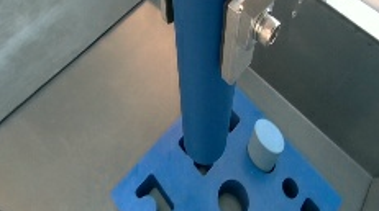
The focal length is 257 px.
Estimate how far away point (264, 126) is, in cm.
34.4
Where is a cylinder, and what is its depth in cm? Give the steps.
Position in the image: (266, 145)
Opposite edges: (250, 140), (281, 152)
Apparent span = √((281 - 250)² + (152 - 140)²) = 33 px
Actual span ≈ 4.3 cm
Depth = focal length · actual span / apparent span = 257 · 4.3 / 33 = 33.5 cm
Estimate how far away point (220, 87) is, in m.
0.158
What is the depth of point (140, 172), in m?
0.366
